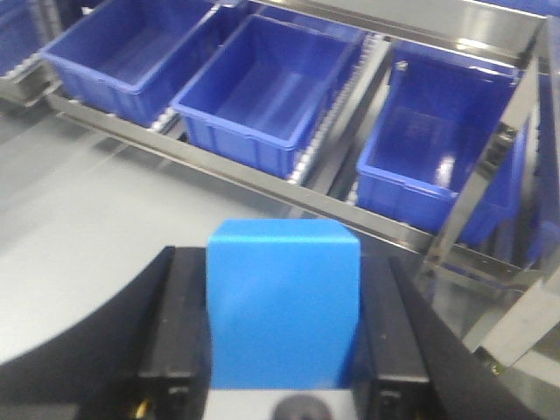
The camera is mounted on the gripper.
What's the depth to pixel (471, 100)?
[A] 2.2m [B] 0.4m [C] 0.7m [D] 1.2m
[D] 1.2m
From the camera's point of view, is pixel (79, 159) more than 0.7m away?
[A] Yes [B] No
[A] Yes
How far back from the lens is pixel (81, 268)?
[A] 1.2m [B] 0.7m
[A] 1.2m
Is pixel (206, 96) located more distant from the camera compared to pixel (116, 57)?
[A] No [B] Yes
[A] No
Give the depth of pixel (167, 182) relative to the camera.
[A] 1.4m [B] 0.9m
[A] 1.4m
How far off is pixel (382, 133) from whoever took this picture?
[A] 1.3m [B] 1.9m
[A] 1.3m
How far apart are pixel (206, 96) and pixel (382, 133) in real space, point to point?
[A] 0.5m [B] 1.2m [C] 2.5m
[A] 0.5m
